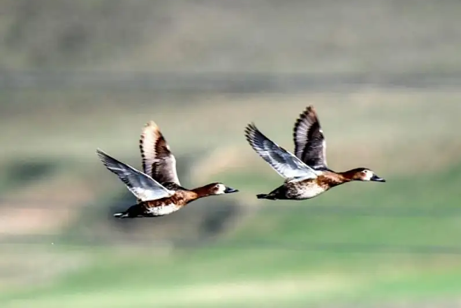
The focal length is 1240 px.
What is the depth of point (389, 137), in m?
4.765
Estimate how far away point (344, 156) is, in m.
4.723
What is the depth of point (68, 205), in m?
4.787
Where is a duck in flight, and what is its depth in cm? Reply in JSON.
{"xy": [157, 179], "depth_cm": 457.0}
